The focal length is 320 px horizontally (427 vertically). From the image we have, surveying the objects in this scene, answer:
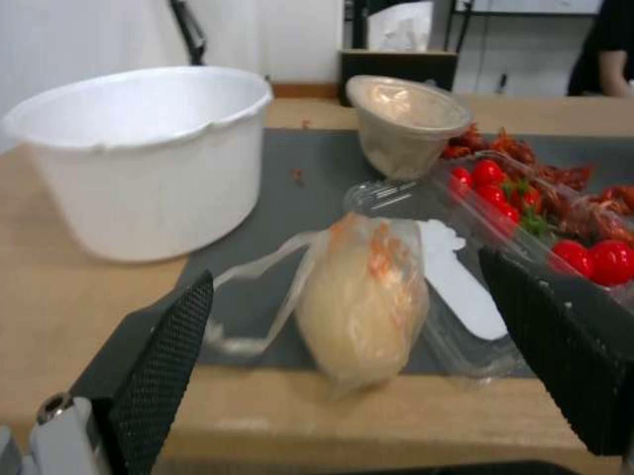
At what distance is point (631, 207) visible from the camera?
11.69 inches

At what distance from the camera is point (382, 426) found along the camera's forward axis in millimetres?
184

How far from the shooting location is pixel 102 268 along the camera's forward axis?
11.33 inches

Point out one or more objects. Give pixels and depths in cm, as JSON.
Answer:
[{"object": "bag", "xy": [360, 310], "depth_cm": 17.8}]

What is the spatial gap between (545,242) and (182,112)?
0.411 m

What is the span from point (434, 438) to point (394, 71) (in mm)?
563

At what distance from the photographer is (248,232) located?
324 millimetres

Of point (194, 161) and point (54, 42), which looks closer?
point (194, 161)

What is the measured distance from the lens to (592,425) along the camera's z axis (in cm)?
7.1

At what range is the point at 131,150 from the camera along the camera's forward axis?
0.737ft

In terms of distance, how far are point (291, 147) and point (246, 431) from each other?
351mm

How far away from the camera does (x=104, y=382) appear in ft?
0.226

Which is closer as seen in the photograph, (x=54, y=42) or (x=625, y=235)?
(x=625, y=235)

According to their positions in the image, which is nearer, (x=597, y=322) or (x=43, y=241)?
(x=597, y=322)

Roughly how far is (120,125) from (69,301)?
7.34 inches

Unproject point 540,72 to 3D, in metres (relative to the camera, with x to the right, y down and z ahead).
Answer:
(1.780, -1.005, 2.500)

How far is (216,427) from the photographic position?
186 mm

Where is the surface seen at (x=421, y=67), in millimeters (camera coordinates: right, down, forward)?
(207, -256, 625)
